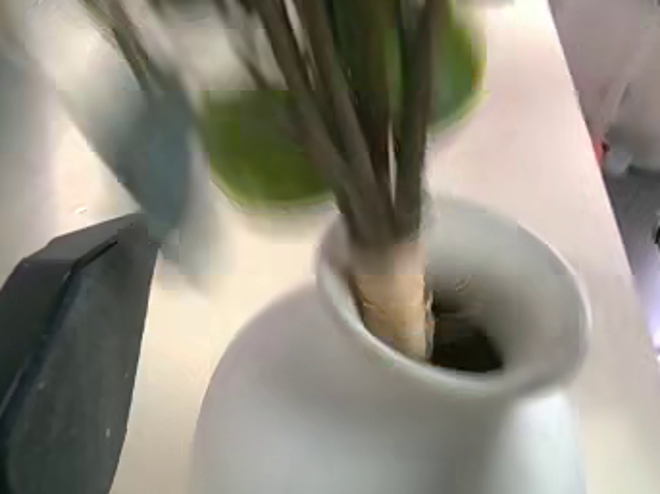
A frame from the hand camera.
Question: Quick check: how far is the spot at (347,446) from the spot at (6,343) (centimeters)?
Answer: 7.1 centimeters.

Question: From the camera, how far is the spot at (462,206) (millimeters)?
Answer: 149 millimeters.

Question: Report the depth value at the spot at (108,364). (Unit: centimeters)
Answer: 8.3 centimeters.

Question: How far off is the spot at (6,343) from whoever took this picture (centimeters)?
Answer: 6.8 centimeters.

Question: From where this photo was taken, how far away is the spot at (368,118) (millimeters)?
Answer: 95 millimeters.

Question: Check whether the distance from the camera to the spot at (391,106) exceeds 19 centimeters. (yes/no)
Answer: No.

